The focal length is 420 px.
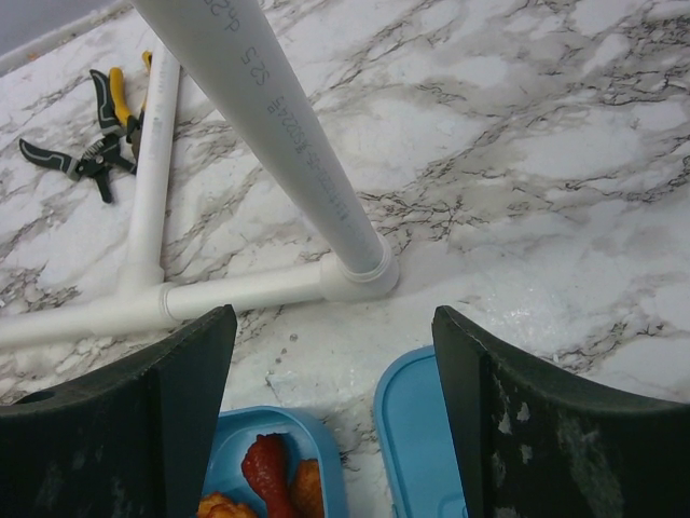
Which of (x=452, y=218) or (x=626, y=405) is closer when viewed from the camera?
(x=626, y=405)

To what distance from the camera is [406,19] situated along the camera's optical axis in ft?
1.195

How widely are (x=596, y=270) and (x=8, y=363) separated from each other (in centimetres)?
46.9

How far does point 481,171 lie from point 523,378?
0.802ft

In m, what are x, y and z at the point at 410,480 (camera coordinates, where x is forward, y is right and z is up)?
(0.244, 0.036, -0.127)

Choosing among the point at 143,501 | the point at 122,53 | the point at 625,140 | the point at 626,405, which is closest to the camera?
the point at 626,405

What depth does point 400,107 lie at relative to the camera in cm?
33.7

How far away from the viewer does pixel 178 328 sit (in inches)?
12.69

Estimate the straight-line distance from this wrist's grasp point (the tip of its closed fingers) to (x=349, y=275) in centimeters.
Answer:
10.3

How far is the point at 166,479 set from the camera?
95mm

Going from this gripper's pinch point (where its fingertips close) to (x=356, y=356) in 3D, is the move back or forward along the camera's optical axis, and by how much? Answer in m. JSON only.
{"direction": "forward", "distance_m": 0.134}

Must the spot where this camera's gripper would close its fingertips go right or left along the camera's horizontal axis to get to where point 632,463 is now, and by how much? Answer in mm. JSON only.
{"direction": "right", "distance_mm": 39}

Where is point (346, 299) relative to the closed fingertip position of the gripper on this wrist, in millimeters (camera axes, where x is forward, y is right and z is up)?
(133, 5, -5)

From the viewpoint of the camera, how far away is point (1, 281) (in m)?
0.397

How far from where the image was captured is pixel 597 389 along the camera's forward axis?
7.6 cm

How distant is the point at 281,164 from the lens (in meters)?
0.141

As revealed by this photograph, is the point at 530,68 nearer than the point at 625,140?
No

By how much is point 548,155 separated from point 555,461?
0.902ft

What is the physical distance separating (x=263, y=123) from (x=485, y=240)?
202 mm

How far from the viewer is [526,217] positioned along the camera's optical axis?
0.925 ft

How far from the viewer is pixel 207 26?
0.301ft

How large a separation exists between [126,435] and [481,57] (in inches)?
13.81

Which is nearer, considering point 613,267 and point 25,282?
point 613,267

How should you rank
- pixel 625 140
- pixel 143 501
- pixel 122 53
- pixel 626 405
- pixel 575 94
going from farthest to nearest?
pixel 122 53, pixel 575 94, pixel 625 140, pixel 143 501, pixel 626 405

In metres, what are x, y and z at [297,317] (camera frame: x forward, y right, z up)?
(0.304, -0.037, -0.040)

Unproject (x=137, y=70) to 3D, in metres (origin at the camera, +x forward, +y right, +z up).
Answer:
(0.442, -0.223, 0.202)

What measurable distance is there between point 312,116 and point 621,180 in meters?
0.233
